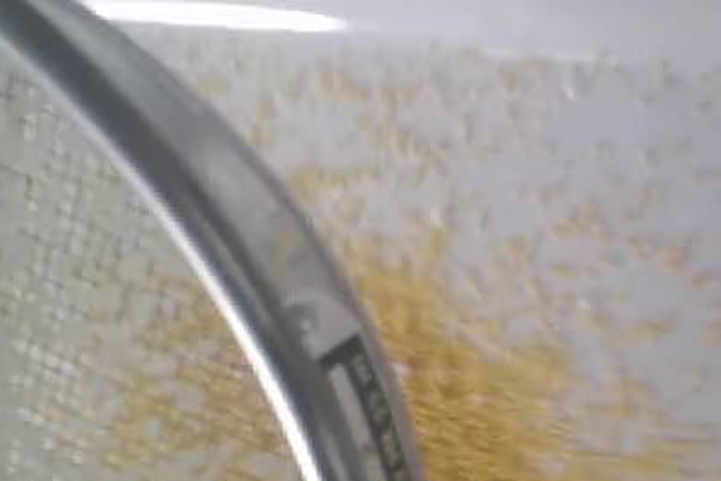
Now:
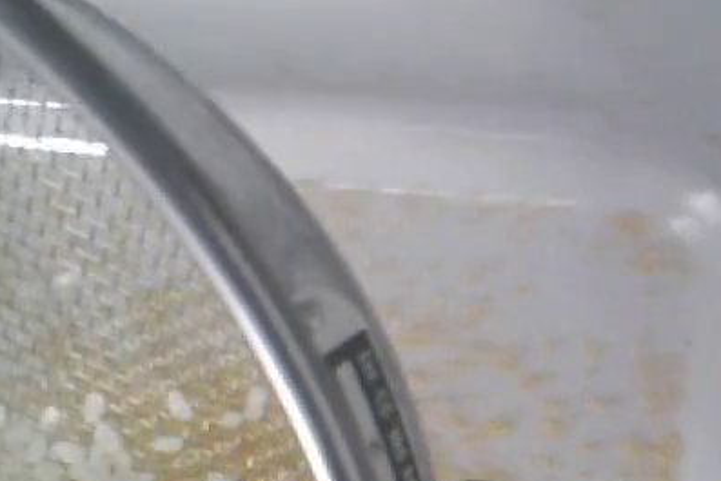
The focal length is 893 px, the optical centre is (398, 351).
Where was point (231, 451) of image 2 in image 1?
hidden
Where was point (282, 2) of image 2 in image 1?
out of view
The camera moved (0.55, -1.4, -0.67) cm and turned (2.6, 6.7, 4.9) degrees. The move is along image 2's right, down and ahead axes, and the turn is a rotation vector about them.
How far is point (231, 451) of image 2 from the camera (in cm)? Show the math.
Same point in image 1: hidden, so can't triangulate
Depth by eye ≈ 13.8 cm
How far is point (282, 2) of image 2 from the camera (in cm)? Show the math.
Same point in image 1: out of view, so can't triangulate
Depth by eye ≈ 19.4 cm
